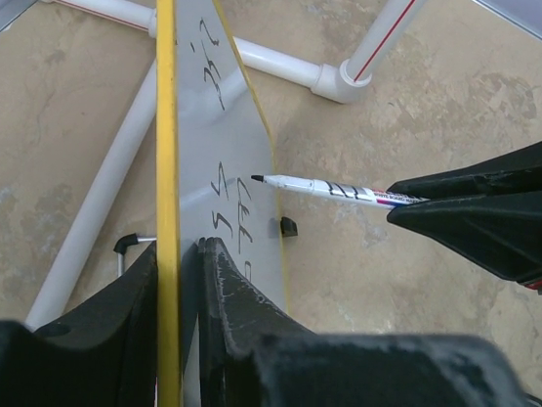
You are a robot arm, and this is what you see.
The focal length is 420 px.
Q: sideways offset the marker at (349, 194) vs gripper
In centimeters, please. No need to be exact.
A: Right 9 centimeters.
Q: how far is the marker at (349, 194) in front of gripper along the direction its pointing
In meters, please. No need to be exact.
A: 0.07 meters.
